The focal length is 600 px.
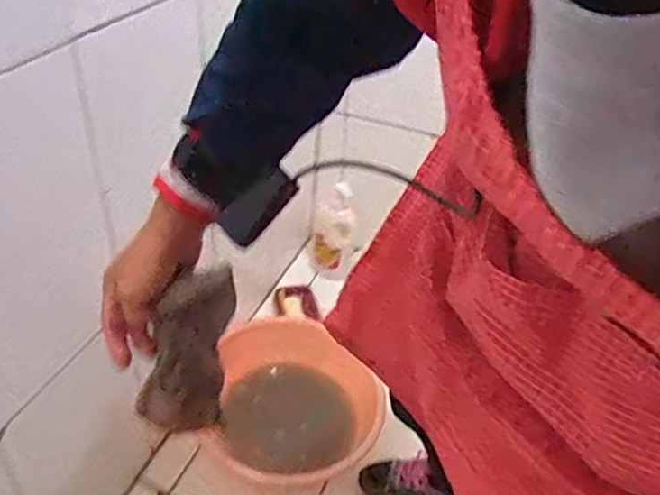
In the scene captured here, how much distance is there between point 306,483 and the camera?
43.16 inches

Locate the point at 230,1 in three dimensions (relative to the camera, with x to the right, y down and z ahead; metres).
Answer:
(-0.148, -0.364, 0.886)

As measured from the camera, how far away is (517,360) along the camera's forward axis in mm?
420

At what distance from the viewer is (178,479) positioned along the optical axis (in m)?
1.086

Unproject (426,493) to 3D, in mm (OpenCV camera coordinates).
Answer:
(168, 434, 1075)

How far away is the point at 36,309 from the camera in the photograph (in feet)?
2.392

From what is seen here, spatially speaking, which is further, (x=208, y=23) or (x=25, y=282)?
(x=208, y=23)

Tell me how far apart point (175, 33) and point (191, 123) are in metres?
0.398

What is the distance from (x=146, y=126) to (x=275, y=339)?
607 mm

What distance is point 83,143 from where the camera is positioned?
28.21 inches

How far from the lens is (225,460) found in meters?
1.125

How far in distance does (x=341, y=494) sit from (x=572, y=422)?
769 mm

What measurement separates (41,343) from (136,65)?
370 millimetres

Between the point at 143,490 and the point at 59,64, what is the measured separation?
75.3cm

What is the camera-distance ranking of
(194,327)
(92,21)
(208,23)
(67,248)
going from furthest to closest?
(208,23) → (67,248) → (92,21) → (194,327)

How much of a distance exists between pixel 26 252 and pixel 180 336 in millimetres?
287

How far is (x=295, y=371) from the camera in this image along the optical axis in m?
1.241

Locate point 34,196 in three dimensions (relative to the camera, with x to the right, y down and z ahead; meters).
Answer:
(-0.336, -0.058, 0.674)

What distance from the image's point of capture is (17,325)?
0.704 meters

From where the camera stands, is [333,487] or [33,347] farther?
[333,487]

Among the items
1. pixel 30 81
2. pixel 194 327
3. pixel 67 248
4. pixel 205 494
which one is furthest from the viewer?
pixel 205 494

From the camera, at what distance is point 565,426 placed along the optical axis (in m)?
0.411

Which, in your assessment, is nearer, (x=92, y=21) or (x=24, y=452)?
(x=92, y=21)
